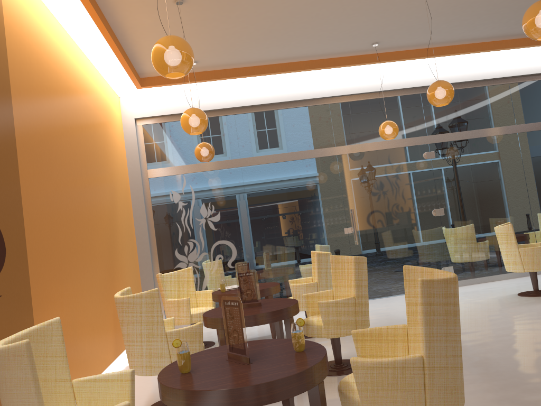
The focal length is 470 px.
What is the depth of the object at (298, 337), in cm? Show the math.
Edge pixels: (298, 318), (299, 352)
Real size ≈ 17.8 cm
Size in the image = √((299 - 298)² + (352 - 318)²) = 34 px
Distance = focal length × real size / size in the image = 470 × 17.8 / 34 = 246.1 cm
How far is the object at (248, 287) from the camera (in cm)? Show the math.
Edge pixels: (246, 272), (251, 306)
Real size ≈ 31.9 cm
Size in the image = √((251 - 246)² + (306 - 272)²) = 34 px
Distance = focal length × real size / size in the image = 470 × 31.9 / 34 = 441.0 cm
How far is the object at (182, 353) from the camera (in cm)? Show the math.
Edge pixels: (178, 338), (187, 372)
Real size ≈ 17.7 cm
Size in the image = √((187 - 178)² + (372 - 338)²) = 35 px
Distance = focal length × real size / size in the image = 470 × 17.7 / 35 = 237.7 cm
